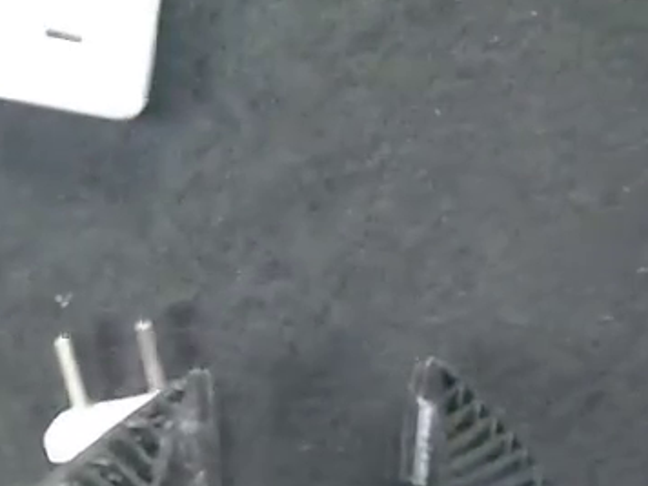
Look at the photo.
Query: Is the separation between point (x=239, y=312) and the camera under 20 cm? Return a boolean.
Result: True
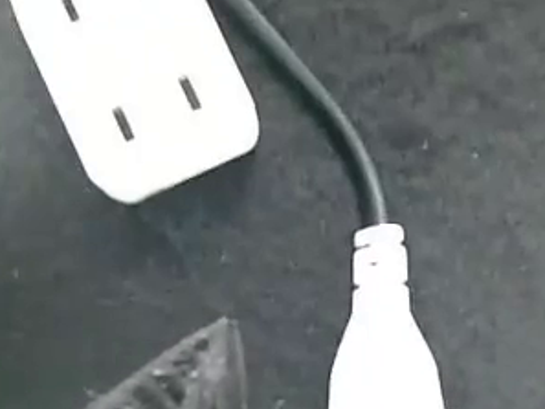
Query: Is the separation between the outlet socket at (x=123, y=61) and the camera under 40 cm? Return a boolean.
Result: True
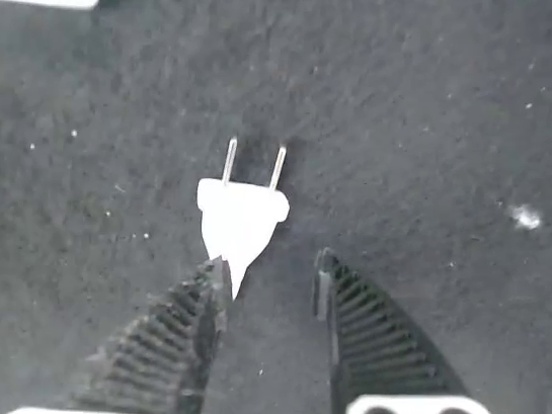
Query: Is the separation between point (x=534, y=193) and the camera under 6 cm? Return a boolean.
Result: False
